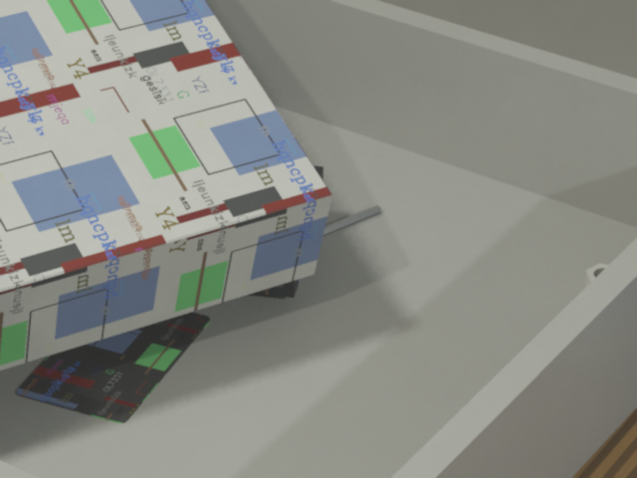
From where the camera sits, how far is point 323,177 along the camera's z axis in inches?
44.52

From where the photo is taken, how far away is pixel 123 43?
101.1cm

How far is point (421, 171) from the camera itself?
3.725ft

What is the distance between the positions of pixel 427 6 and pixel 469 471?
189.7 cm

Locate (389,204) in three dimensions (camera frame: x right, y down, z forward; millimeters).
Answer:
(35, -17, 1109)

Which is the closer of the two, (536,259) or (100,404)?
(100,404)

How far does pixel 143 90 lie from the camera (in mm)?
994

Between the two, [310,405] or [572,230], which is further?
[572,230]

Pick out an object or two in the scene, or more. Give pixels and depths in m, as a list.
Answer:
- card (113, 368): 0.995 m

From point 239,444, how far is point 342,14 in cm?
27.6

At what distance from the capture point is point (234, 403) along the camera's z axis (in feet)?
3.198

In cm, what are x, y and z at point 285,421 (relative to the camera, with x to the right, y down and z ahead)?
(-1.4, 7.8, 96.4)

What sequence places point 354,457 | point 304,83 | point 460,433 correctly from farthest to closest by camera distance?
point 304,83
point 354,457
point 460,433

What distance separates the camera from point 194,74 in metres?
1.005

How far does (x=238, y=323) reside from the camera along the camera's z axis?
1.025m

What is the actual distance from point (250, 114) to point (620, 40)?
1.689 m

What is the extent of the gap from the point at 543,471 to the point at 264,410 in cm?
13.2

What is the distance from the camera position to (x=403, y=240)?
1082 millimetres
